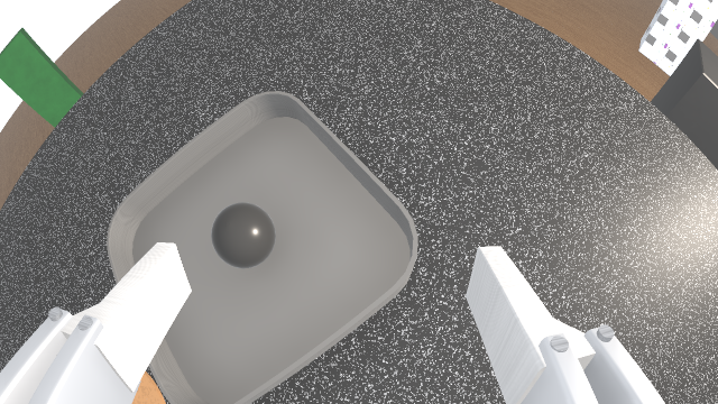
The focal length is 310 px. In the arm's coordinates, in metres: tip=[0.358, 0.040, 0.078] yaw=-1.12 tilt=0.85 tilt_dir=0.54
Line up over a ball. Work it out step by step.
Ball: pixel (244, 235)
Spot straight below the gripper: (354, 302)
Offset right in the picture ≈ -0.060 m
Offset up in the picture ≈ 0.034 m
Picture right, in the arm's axes = (cos(yaw), sin(yaw)) = (cos(-1.12), sin(-1.12)) = (0.436, -0.900)
Picture up, in the arm's axes = (-sin(yaw), cos(yaw)) = (0.900, 0.436)
Move = offset right * picture right + offset up * picture up = -0.060 * (0.436, -0.900) + 0.034 * (0.900, 0.436) = (0.004, 0.069) m
New position = tip + move = (0.358, 0.040) + (0.004, 0.069) = (0.362, 0.109) m
Distance to move = sqrt(0.004^2 + 0.069^2) = 0.069 m
Lined up to begin with (within 0.02 m)? 0.069 >= 0.02, so no
